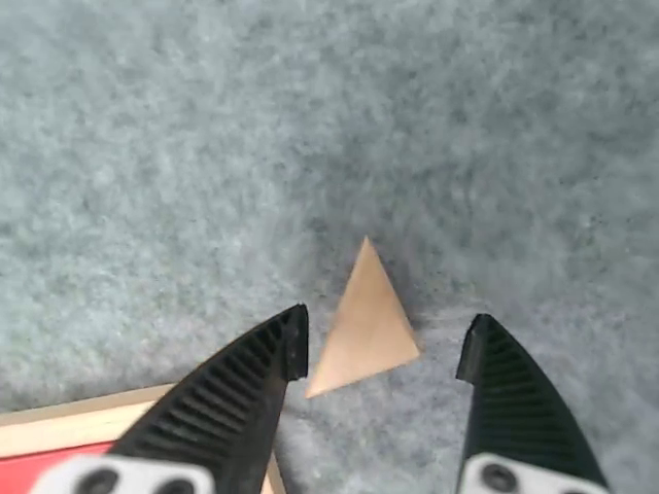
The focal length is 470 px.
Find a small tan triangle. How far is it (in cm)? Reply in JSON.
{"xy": [369, 342], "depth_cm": 12.4}
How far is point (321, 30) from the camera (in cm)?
11.3
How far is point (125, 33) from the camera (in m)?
0.12
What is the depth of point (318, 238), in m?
0.13
